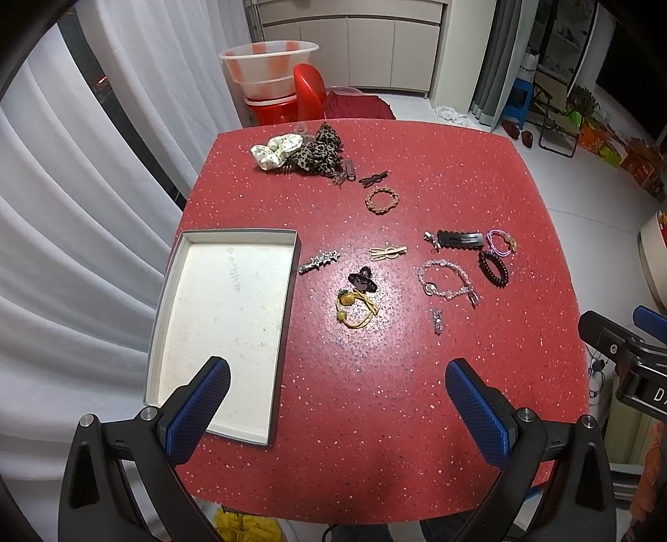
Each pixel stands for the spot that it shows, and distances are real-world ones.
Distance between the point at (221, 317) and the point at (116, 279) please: About 13.1 inches
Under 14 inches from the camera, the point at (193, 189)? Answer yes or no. No
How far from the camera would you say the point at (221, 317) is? About 13.7 inches
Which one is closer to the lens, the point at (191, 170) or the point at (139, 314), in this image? The point at (139, 314)
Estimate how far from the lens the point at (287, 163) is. About 17.5 inches
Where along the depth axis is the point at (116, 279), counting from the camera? About 16.4 inches
